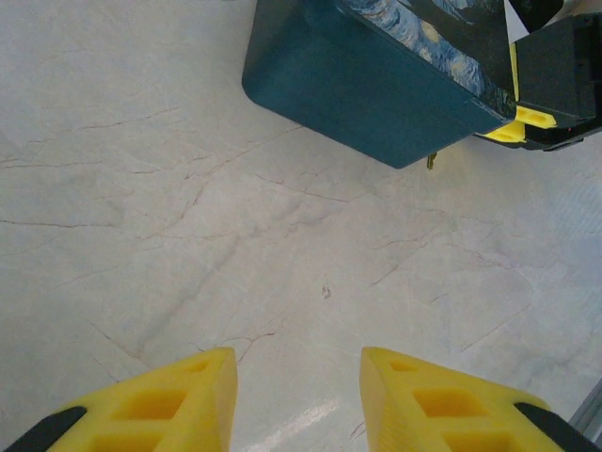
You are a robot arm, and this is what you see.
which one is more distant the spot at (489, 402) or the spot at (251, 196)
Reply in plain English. I'd go with the spot at (251, 196).
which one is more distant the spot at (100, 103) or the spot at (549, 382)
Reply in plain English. I'd go with the spot at (549, 382).
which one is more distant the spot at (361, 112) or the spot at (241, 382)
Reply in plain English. I'd go with the spot at (361, 112).
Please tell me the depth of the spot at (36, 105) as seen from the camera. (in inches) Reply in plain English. I'd estimate 5.6 inches.
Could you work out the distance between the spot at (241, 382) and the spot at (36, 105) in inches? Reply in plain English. About 5.5 inches, straight-line.
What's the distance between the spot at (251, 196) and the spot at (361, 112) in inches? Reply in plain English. That's roughly 2.9 inches.
